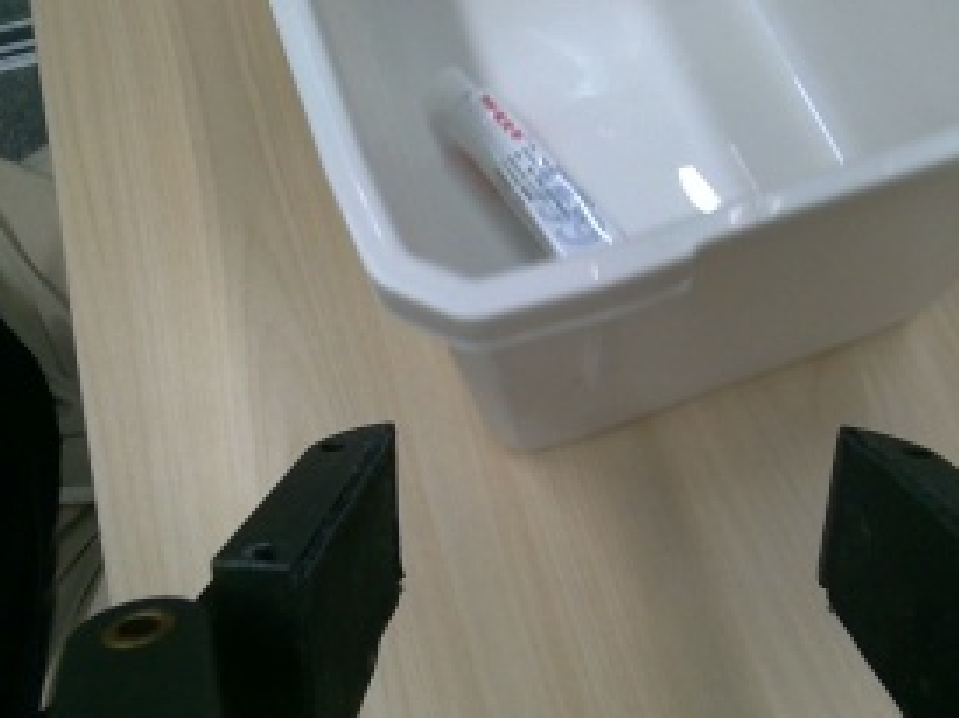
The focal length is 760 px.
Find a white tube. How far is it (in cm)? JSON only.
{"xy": [481, 124], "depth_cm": 25.8}
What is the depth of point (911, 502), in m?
0.082
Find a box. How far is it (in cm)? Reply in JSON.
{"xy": [813, 145], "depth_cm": 27.8}
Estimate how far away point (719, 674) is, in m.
0.233
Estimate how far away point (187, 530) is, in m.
0.248
